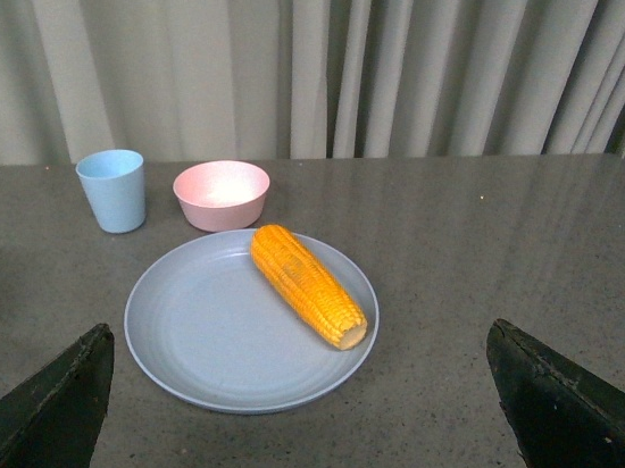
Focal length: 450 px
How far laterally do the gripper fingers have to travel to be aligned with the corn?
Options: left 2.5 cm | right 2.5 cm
right 2.5 cm
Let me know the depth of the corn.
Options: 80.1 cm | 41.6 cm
41.6 cm
